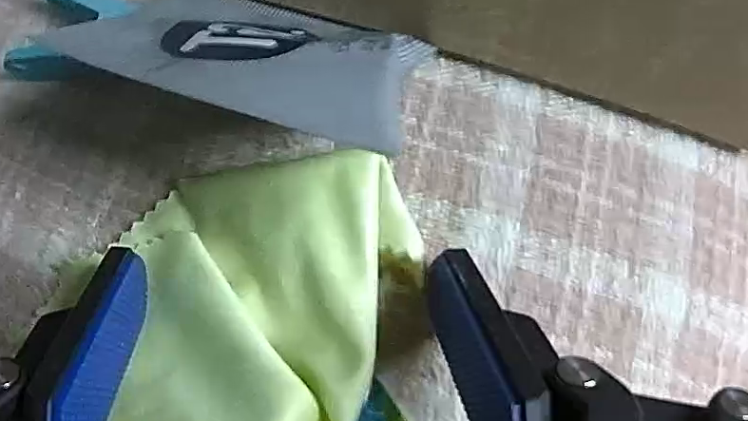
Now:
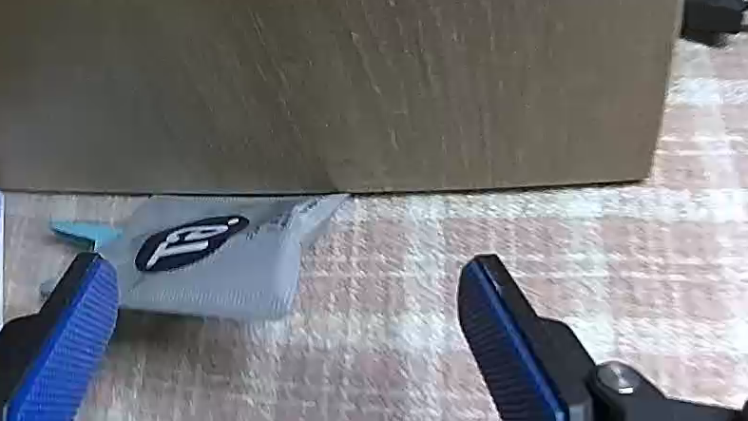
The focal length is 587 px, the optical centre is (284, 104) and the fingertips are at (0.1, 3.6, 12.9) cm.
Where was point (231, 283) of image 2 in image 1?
[306, 94]
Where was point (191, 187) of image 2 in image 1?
out of view
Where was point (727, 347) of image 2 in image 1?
out of view
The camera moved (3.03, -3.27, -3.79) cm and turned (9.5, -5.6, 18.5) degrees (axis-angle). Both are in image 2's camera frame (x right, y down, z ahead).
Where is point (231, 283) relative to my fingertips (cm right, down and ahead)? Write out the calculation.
Same point in image 1: (306, 94)
Lens distortion: small
Corrected for the turn = (306, 94) rotated by (-9.5, 5.6, -18.5) degrees = (375, 175)
Disparity in x = 375 - 231 = 144 px
Pixels from centre = 375 - 284 = 91 px
Depth = (focal length · move right - pixels from centre · move ahead) / disparity = (587 · 3.03 - 91 · (-3.79)) / 144 = (1778.61 - (-344.89)) / 144 = 2123.5 / 144 = 14.7 cm
Right of the camera = (x - centre x) · depth / focal length = (231 - 284) · 14.7 / 587 = -1.3 cm
Down from the camera = (y - centre y) · depth / focal length = (283 - 104) · 14.7 / 587 = 4.5 cm
Offset = (right, down, depth) - fingertips = (-1.3, 4.5, 14.7) - (0.1, 3.6, 12.9) = (-1.4, 0.9, 1.8) cm
Between the fingers? maybe
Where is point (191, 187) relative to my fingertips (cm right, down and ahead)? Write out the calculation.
Same point in image 1: out of view, so can't triangulate
Depth by eye ≈ 20.0 cm
Right of the camera = (x - centre x) · depth / focal length = (191 - 284) · 20.0 / 587 = -3.2 cm
Down from the camera = (y - centre y) · depth / focal length = (187 - 104) · 20.0 / 587 = 2.8 cm
Offset = (right, down, depth) - fingertips = (-3.2, 2.8, 20.0) - (0.1, 3.6, 12.9) = (-3.3, -0.8, 7.1) cm
Between the fingers? no
